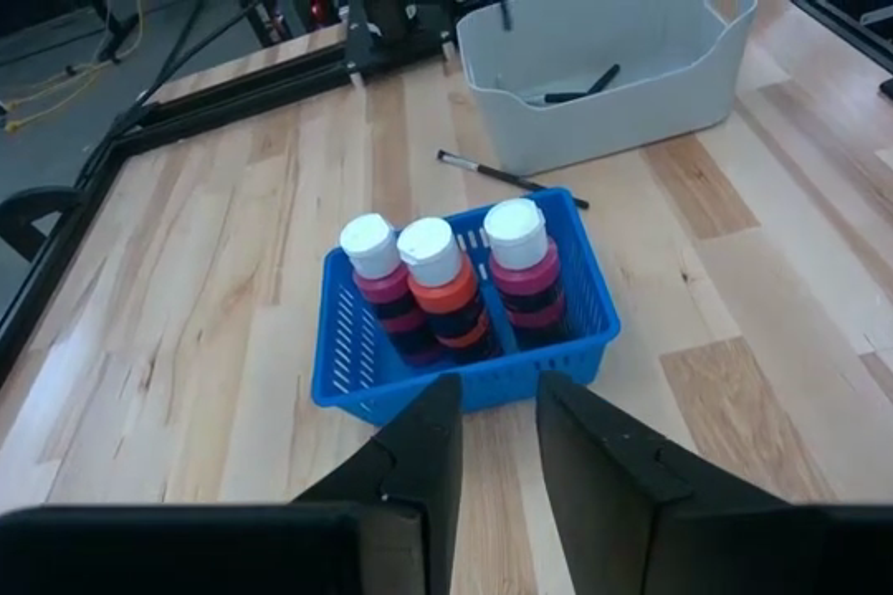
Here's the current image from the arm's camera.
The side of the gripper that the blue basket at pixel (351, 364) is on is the left.
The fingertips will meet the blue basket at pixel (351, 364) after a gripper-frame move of 0.070 m to the left, 0.081 m down and 0.178 m forward.
